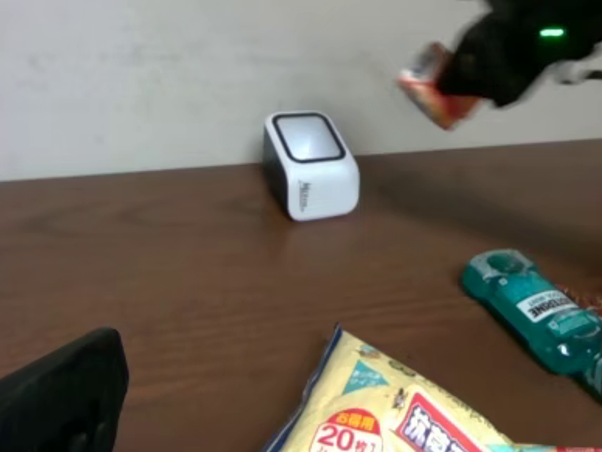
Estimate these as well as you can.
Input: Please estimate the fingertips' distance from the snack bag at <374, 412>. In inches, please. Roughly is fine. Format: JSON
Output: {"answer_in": 9}
